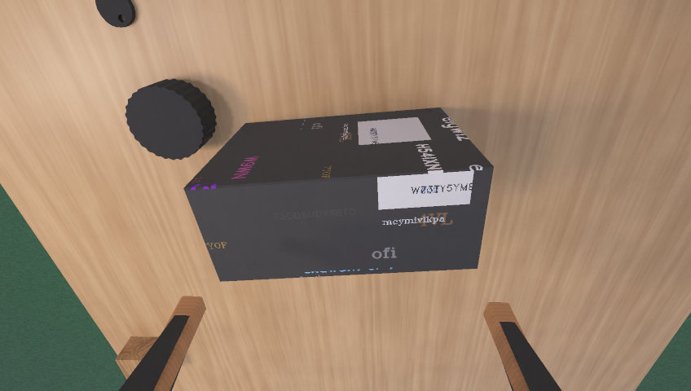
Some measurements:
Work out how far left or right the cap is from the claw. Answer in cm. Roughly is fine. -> 11 centimetres left.
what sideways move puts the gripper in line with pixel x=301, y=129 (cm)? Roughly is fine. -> 3 centimetres left.
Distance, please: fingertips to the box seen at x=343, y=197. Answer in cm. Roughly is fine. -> 5 centimetres.
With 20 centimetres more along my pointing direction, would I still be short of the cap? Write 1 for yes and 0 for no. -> 0
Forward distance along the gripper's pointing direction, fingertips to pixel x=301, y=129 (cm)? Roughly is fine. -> 11 centimetres.
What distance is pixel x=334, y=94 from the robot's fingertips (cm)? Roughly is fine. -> 14 centimetres.
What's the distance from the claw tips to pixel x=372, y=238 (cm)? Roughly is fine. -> 4 centimetres.
